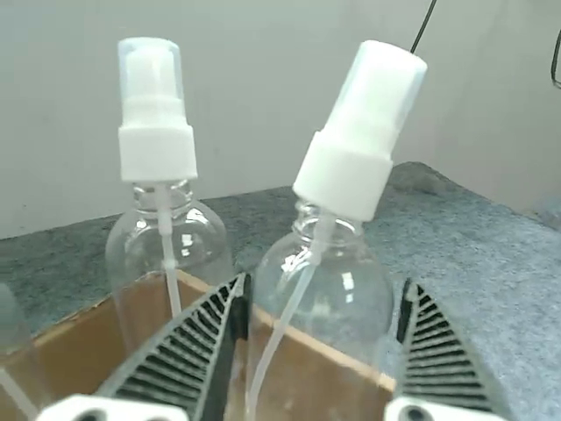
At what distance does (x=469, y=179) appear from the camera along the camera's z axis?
0.48 metres

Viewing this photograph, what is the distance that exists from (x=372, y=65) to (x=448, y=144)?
389mm

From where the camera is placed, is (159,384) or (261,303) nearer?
(159,384)

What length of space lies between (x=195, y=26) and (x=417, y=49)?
20.7 centimetres

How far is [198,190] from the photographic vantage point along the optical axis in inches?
13.55

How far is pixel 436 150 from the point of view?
438mm

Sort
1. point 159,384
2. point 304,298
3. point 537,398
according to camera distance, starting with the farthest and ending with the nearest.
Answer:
1. point 537,398
2. point 304,298
3. point 159,384

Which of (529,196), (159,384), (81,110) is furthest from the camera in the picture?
(529,196)

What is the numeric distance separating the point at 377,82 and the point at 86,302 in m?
0.22

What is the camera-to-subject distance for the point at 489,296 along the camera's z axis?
0.24 metres

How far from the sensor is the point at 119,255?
12.4 centimetres

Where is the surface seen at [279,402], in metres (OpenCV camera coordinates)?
(-0.003, 0.055, 0.114)

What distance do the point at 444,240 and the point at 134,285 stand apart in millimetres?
239

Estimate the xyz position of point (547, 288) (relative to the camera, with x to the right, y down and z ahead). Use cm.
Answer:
(16.2, 4.9, 24.9)

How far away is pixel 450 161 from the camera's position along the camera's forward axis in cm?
45.6

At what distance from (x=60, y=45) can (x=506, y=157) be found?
48.2cm

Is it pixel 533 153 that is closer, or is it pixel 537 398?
pixel 537 398

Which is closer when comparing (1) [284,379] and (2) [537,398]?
(1) [284,379]

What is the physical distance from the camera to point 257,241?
29.6 cm

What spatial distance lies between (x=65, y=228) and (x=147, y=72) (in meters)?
0.24

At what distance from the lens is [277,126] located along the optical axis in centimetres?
34.8

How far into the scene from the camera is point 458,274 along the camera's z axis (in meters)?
0.26

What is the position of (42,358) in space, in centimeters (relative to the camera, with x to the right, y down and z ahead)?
(-9.6, 5.7, 15.2)
